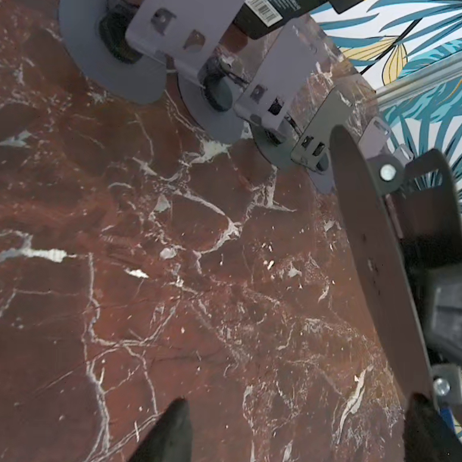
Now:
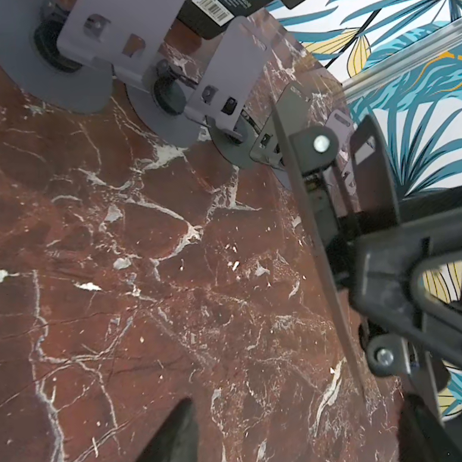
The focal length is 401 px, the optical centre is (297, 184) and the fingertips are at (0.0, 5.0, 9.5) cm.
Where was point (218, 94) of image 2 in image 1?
[266, 94]
